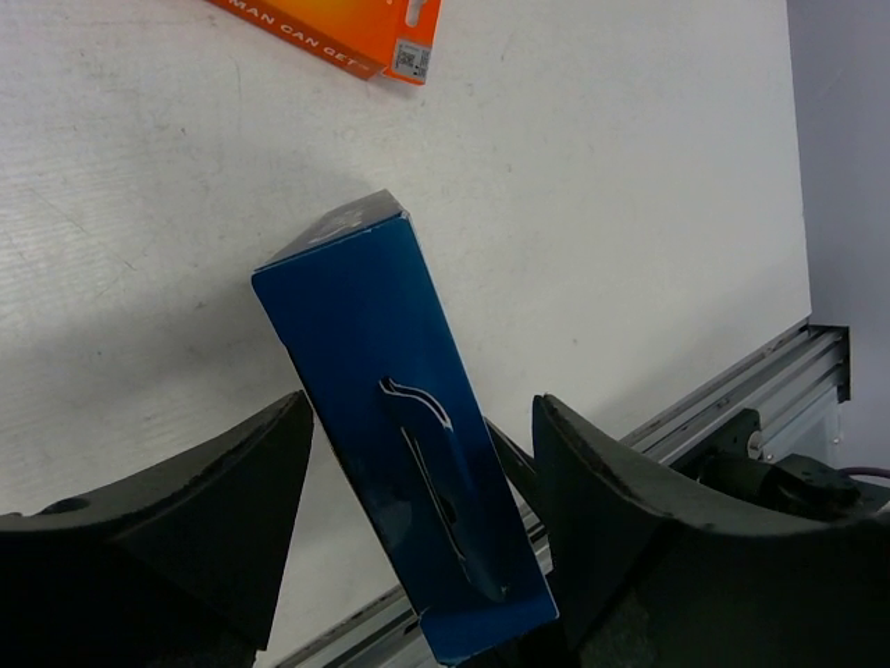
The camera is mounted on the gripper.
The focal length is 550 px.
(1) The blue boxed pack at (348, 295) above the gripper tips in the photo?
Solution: Yes.
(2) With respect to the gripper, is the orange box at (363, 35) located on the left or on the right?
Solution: Left, no doubt.
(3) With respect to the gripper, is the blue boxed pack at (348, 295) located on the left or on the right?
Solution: Left, no doubt.
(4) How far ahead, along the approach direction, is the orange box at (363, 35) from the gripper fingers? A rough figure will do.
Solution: 0.20 m.
